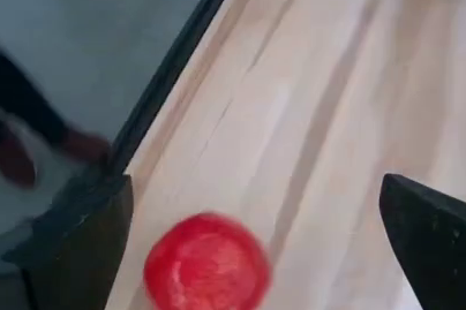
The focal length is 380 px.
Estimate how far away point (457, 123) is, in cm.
32.5
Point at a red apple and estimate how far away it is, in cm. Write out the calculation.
Pixel: (208, 269)
Edges: (143, 272), (270, 272)
Size in the image = 270 - 143 = 127 px
Actual size ≈ 7.9 cm
Depth = focal length × actual size / size in the image = 380 × 7.9 / 127 = 23.6 cm
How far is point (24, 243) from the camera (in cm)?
6.4
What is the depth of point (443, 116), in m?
0.33
